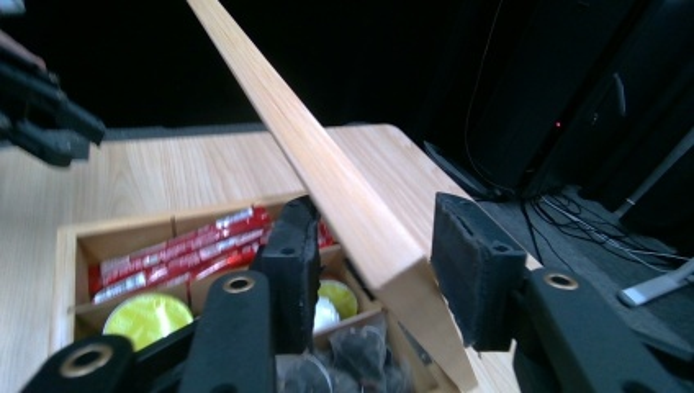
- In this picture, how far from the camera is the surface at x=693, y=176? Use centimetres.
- Roughly 156.8 centimetres.
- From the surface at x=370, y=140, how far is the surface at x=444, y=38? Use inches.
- Roughly 39.6 inches.
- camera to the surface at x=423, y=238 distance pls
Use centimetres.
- Roughly 46.0 centimetres.
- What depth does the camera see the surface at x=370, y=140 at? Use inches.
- Roughly 24.6 inches.
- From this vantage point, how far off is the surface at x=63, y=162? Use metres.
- Roughly 0.284 metres.
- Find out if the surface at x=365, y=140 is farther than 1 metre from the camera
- No.
